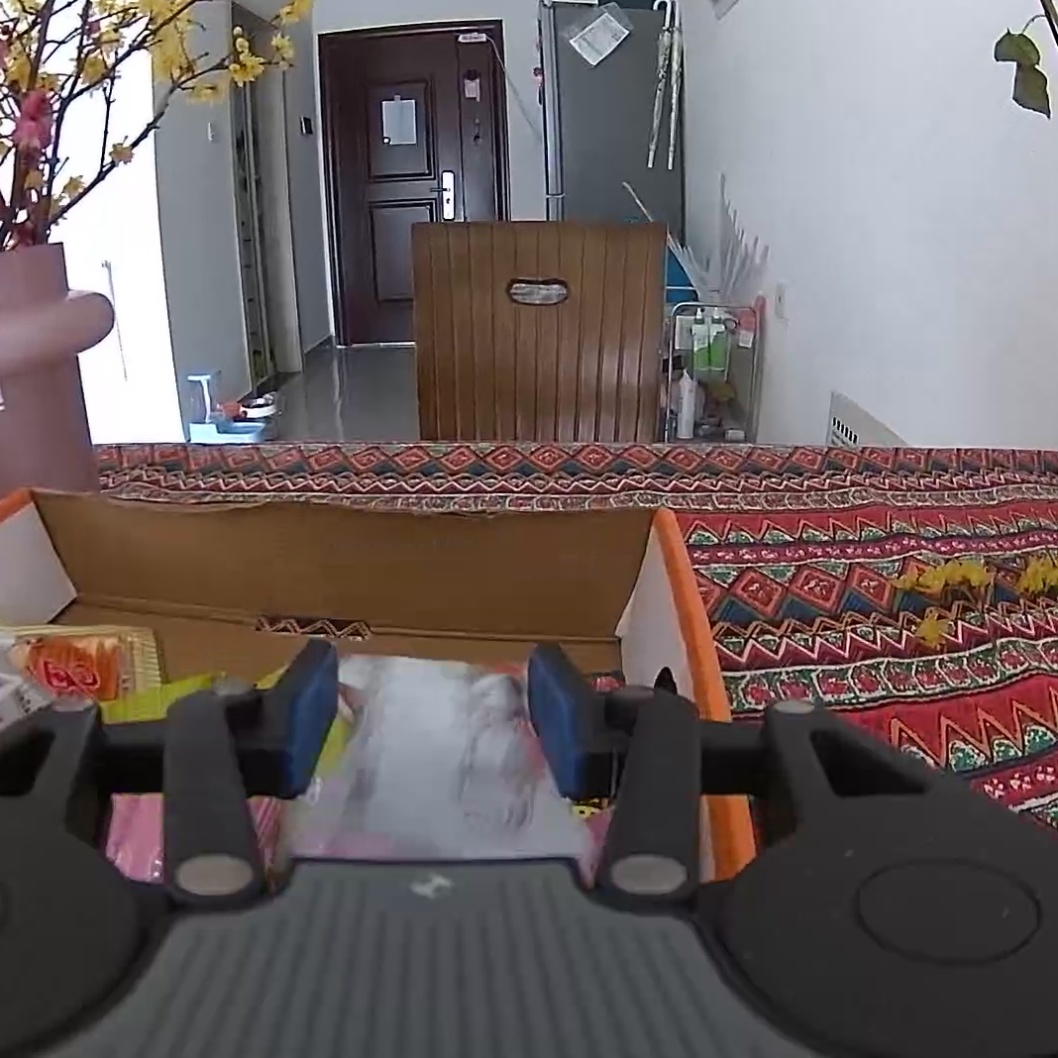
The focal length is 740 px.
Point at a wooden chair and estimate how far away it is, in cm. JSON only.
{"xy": [535, 335], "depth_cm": 110.2}
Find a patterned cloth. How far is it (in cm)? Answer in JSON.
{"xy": [978, 662], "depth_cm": 28.0}
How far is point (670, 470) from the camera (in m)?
0.543
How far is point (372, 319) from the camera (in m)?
4.744
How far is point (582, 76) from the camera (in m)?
2.586
